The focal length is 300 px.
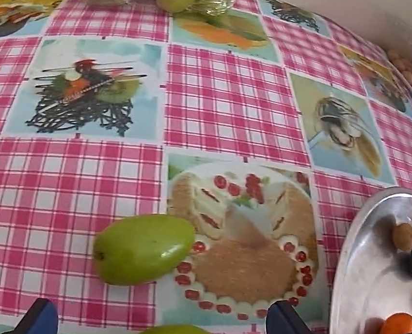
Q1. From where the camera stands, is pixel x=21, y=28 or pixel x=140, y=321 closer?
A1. Of the two, pixel x=21, y=28 and pixel x=140, y=321, the one nearest the camera is pixel x=140, y=321.

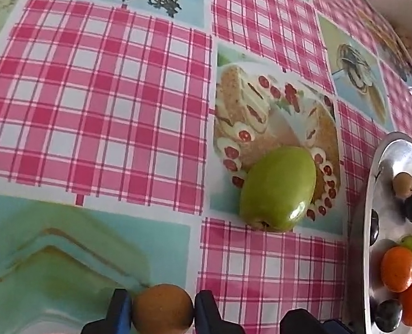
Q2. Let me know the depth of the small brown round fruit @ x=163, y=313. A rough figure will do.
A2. The camera sees the small brown round fruit @ x=163, y=313 at a depth of 11 centimetres.

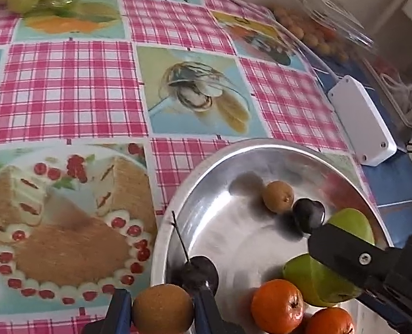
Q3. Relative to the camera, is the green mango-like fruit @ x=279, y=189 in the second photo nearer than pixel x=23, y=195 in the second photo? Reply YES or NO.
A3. NO

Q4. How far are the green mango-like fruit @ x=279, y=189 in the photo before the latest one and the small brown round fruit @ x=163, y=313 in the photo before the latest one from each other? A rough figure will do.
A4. Straight-line distance, the green mango-like fruit @ x=279, y=189 in the photo before the latest one to the small brown round fruit @ x=163, y=313 in the photo before the latest one: 8 centimetres.

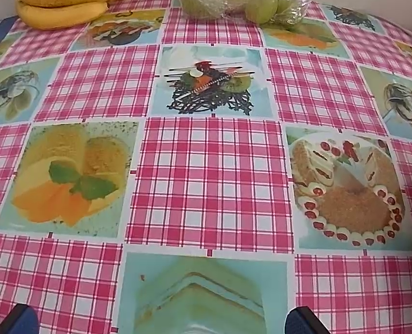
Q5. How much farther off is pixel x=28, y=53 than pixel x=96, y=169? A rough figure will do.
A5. Subtracting the depth of pixel x=96, y=169 from that of pixel x=28, y=53 gives 12 centimetres.

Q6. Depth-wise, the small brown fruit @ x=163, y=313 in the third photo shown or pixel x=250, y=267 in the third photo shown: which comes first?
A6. Of the small brown fruit @ x=163, y=313 in the third photo shown and pixel x=250, y=267 in the third photo shown, the lower depth value goes to the small brown fruit @ x=163, y=313 in the third photo shown.

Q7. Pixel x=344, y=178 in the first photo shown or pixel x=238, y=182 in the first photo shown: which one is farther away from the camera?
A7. From the camera's viewpoint, the farther of pixel x=344, y=178 in the first photo shown and pixel x=238, y=182 in the first photo shown is pixel x=344, y=178 in the first photo shown.

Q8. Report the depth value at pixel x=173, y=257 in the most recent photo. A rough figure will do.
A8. The z-distance from the camera to pixel x=173, y=257 in the most recent photo is 20 centimetres.

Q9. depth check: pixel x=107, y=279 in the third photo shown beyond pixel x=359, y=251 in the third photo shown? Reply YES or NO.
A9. YES

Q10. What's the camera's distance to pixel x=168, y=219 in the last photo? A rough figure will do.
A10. The camera sees pixel x=168, y=219 in the last photo at a depth of 21 centimetres.

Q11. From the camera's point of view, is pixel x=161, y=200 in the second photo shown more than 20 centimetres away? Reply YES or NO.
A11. NO

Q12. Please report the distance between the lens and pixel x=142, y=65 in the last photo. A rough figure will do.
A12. Along the camera's viewing axis, pixel x=142, y=65 in the last photo is 32 centimetres out.

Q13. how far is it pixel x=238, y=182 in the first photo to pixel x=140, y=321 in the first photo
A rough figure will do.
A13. The actual distance between pixel x=238, y=182 in the first photo and pixel x=140, y=321 in the first photo is close to 12 centimetres.

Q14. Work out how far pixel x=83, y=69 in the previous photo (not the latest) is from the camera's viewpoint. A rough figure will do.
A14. Pixel x=83, y=69 in the previous photo (not the latest) lies at roughly 24 centimetres from the camera.

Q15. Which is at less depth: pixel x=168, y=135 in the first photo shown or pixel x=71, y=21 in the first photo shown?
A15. In the comparison between pixel x=168, y=135 in the first photo shown and pixel x=71, y=21 in the first photo shown, the closer to the camera is pixel x=168, y=135 in the first photo shown.

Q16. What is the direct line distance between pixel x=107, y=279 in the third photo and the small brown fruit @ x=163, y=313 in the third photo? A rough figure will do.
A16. A straight line from pixel x=107, y=279 in the third photo to the small brown fruit @ x=163, y=313 in the third photo would be 7 centimetres long.

